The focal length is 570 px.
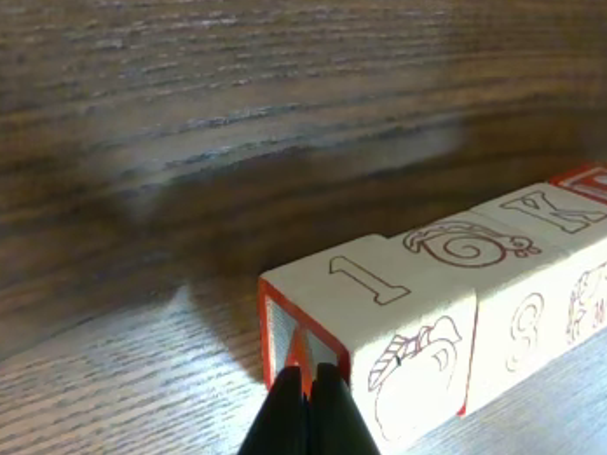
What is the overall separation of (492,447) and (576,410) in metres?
0.06

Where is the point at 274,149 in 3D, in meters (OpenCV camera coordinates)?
(-0.005, -0.015, 0.104)

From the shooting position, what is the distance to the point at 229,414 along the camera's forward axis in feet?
0.40

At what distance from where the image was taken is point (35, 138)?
0.08 meters

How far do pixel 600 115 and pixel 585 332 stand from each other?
0.230 feet

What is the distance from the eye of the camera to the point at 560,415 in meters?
0.23

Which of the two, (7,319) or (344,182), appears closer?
(7,319)

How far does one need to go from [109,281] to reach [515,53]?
0.10m

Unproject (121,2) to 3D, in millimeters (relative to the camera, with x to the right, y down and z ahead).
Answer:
(-26, -33, 80)

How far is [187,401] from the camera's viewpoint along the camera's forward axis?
11.4 cm

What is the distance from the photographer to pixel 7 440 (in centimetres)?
9.5

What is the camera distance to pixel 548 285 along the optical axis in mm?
115

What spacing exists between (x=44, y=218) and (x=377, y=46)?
0.07 m

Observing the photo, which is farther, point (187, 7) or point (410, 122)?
point (410, 122)

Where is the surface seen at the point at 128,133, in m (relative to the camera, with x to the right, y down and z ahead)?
(-0.027, -0.015, 0.088)

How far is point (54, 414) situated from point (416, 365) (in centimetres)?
6.2

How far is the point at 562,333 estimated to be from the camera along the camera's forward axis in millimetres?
125

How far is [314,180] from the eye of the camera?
11.2cm

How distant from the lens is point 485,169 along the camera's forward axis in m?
0.14

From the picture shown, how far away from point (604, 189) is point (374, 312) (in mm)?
88

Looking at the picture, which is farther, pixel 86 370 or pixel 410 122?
pixel 410 122
